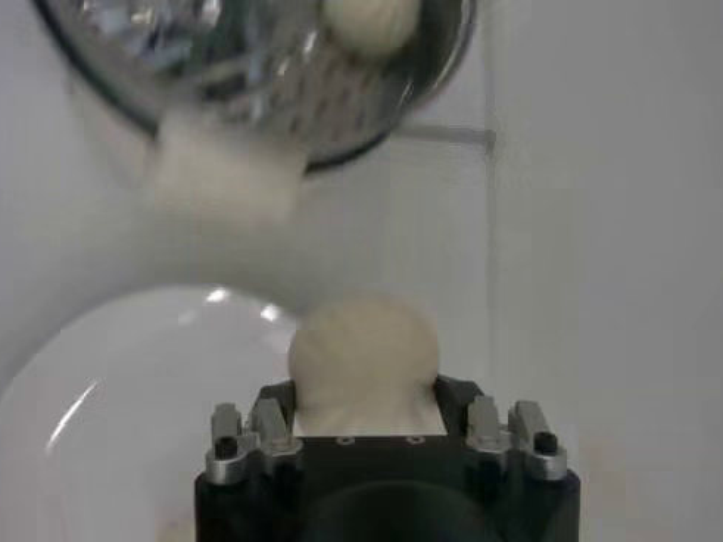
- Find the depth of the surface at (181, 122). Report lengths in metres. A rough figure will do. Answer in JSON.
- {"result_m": 0.27}
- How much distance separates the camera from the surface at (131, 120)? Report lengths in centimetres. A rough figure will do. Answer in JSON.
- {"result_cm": 30}
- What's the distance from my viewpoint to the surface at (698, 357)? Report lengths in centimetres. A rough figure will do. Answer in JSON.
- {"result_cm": 66}
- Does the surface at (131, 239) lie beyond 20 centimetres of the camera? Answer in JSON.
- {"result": true}
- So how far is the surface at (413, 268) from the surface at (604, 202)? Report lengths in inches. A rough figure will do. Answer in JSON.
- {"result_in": 11}
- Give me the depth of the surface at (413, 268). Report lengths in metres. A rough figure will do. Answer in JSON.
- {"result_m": 0.56}
